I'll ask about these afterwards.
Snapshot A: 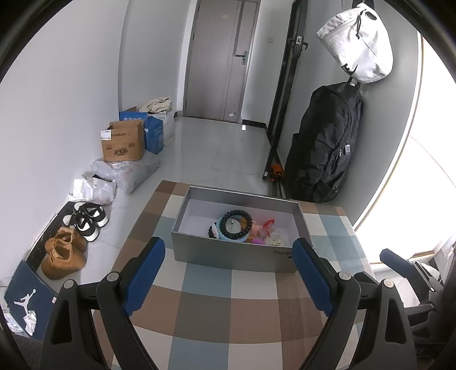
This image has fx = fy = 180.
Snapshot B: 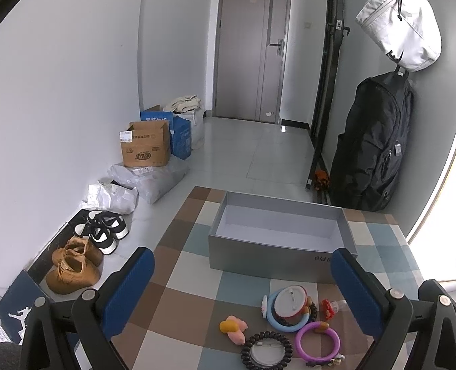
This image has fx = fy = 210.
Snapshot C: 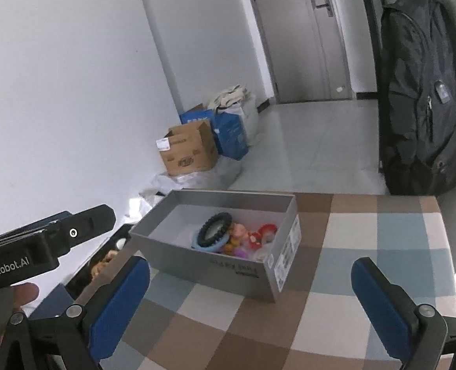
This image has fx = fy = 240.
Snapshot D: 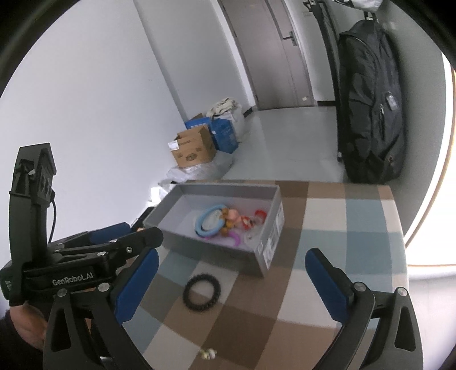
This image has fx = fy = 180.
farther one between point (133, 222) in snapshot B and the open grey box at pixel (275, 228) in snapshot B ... Point (133, 222) in snapshot B
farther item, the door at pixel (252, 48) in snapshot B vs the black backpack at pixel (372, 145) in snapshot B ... The door
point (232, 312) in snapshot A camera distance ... 178 mm
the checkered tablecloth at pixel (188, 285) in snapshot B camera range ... 229 mm
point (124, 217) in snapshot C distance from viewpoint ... 1134 mm
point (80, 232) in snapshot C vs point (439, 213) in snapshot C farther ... Point (439, 213) in snapshot C
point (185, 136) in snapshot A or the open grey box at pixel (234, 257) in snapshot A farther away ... Point (185, 136) in snapshot A
